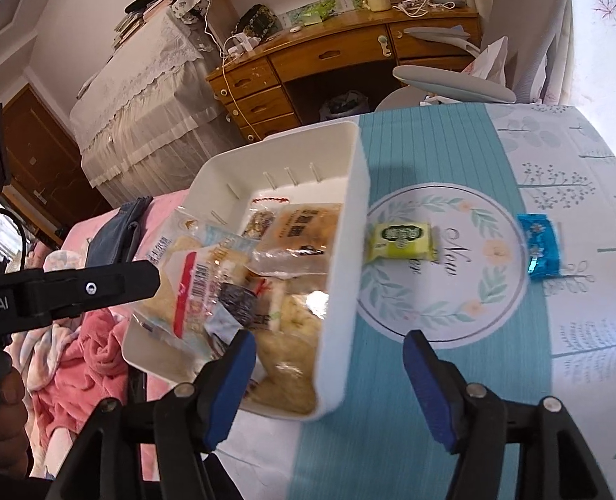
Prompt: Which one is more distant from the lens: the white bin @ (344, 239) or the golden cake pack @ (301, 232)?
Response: golden cake pack

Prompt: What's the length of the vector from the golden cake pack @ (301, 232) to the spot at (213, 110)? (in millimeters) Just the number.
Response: 1302

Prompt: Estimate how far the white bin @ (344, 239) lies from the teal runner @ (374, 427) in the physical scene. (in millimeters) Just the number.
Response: 166

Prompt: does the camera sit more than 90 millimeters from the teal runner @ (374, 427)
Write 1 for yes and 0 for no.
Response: 1

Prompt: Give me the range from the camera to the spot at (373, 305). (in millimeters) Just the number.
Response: 269

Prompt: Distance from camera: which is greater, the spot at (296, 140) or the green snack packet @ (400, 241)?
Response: spot at (296, 140)

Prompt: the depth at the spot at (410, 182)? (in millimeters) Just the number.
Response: 336

